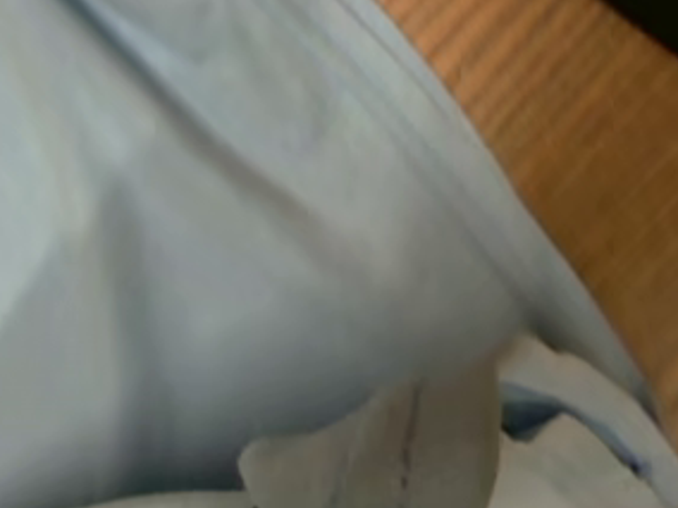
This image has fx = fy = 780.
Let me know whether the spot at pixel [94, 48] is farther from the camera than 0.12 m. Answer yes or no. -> Yes
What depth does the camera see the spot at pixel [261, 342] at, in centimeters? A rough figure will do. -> 22 cm
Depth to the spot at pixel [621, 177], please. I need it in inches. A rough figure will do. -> 8 in
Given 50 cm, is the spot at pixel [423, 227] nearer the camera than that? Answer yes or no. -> Yes
